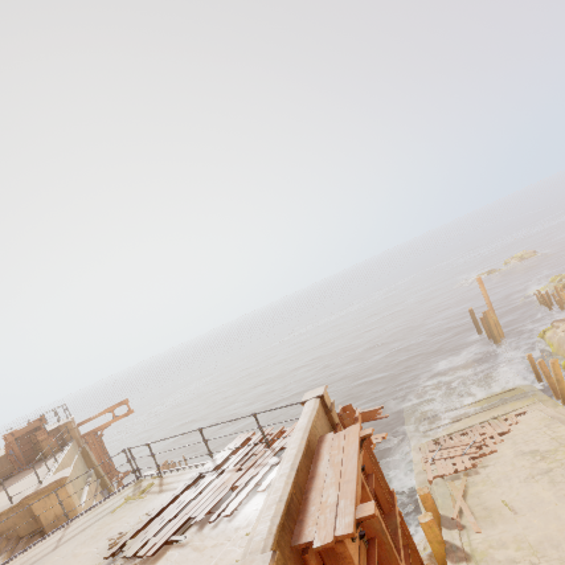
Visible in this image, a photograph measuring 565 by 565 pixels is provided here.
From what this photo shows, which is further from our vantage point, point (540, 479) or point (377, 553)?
point (540, 479)

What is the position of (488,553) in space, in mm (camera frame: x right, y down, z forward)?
(5167, 6792, 10200)

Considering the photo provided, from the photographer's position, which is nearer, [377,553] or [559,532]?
[377,553]

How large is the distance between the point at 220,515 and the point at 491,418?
56.7ft

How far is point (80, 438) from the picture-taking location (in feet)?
84.5

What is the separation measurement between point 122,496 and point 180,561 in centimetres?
591

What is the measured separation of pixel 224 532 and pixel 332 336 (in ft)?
236

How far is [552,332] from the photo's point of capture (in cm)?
2683

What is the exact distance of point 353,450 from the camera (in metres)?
5.83

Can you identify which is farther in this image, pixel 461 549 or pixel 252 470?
pixel 461 549

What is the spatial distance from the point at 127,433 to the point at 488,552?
7480 cm

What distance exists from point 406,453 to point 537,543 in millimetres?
12825

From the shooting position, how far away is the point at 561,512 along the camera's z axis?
10.7 m

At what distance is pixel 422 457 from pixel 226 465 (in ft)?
40.0

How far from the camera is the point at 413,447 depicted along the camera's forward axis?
21303 millimetres

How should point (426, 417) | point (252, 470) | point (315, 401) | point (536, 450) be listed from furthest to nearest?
point (426, 417) > point (536, 450) > point (252, 470) > point (315, 401)

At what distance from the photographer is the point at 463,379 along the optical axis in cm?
2845

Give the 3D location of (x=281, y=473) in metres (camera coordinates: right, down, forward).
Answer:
(-0.01, 2.58, 5.60)

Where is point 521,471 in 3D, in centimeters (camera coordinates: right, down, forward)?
(812, 643, 1391)

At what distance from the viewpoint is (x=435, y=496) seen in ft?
52.4

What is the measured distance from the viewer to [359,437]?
622cm

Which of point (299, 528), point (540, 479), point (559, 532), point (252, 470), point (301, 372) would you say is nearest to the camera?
point (299, 528)

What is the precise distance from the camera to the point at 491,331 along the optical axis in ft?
102
